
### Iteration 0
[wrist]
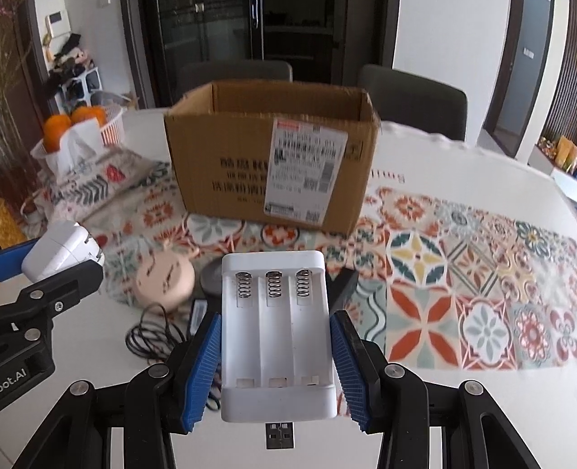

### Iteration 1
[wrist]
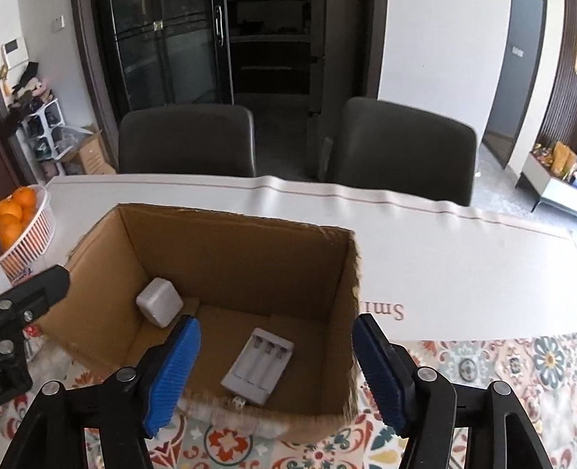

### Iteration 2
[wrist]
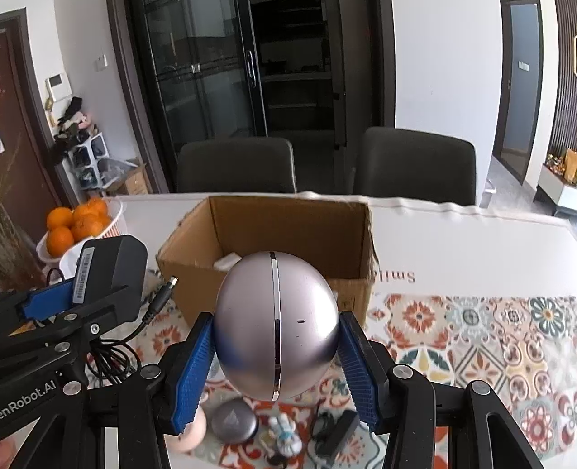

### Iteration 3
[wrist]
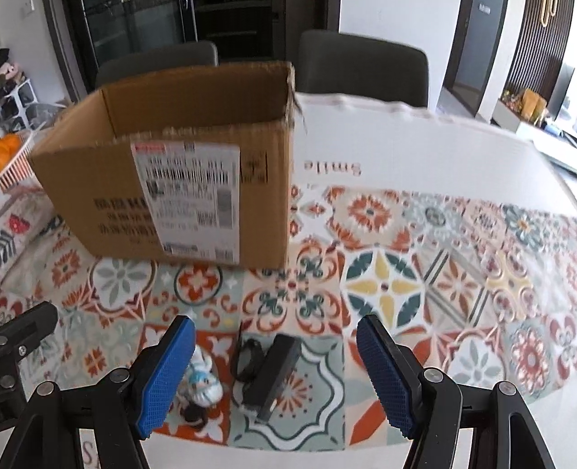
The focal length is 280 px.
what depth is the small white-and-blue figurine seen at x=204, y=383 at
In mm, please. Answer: Around 180mm.
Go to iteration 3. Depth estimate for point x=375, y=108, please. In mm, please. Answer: The depth is 517mm.
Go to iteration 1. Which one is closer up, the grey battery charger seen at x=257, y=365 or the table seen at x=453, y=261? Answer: The closer one is the grey battery charger.
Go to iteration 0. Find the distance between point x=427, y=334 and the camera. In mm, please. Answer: Roughly 263mm from the viewpoint.
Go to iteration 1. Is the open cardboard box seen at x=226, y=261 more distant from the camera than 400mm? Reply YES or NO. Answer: NO
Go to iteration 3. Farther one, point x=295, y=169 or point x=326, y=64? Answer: Point x=326, y=64, by depth.
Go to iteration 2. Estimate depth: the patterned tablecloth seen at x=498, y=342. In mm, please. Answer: I'd say 311mm.
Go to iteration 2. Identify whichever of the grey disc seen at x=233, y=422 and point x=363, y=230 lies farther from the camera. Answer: I'd go with point x=363, y=230.
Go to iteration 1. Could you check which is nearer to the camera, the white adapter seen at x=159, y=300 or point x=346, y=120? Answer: That would be the white adapter seen at x=159, y=300.
